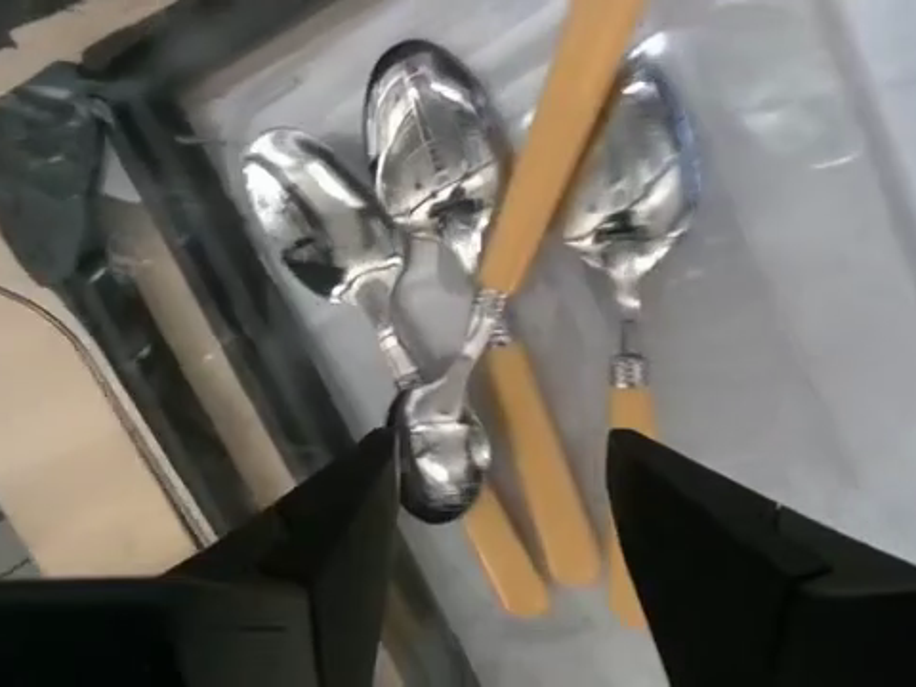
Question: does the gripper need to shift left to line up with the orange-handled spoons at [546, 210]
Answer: no

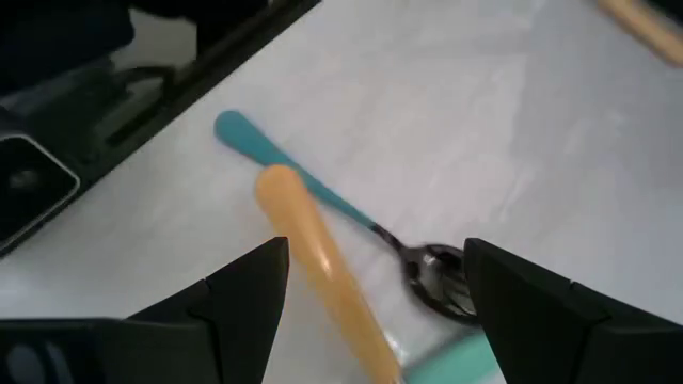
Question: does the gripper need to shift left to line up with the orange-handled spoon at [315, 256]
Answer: yes

